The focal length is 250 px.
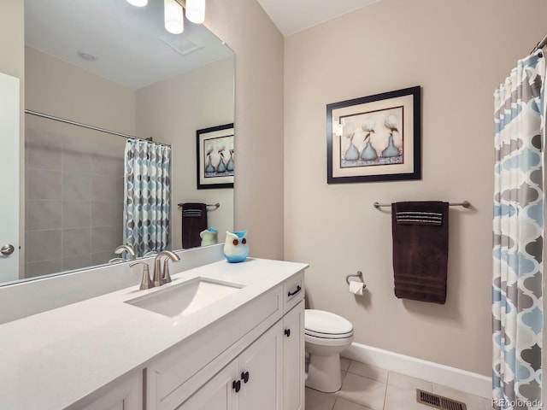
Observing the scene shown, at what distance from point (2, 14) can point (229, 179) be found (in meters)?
1.07

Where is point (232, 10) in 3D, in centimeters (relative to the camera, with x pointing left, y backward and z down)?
(27, -165, -128)

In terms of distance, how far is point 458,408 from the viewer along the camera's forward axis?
1.48m

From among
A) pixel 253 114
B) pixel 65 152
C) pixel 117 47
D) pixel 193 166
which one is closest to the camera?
pixel 65 152

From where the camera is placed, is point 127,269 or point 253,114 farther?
point 253,114

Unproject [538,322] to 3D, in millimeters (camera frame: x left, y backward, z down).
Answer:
(-1113, -1050, 494)

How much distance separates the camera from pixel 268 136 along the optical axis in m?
2.02

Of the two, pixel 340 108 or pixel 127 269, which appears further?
pixel 340 108

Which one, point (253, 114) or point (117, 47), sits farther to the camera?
point (253, 114)

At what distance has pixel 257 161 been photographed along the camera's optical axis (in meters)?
1.87

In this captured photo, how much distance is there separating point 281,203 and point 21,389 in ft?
6.22

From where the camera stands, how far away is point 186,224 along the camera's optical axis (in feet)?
4.51

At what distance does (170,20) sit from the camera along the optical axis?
1.26 meters

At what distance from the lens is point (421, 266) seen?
5.48 ft

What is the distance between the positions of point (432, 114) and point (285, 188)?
1223 mm

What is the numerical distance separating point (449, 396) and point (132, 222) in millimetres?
2139

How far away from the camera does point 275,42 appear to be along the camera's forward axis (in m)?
2.12

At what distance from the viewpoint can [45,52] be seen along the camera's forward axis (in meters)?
0.84

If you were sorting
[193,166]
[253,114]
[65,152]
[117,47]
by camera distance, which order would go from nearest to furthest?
[65,152], [117,47], [193,166], [253,114]

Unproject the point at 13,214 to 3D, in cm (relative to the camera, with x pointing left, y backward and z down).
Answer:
(80, -76, 3)

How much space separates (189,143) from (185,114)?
0.15 meters

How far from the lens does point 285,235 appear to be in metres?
2.27

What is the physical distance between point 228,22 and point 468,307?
7.91 feet
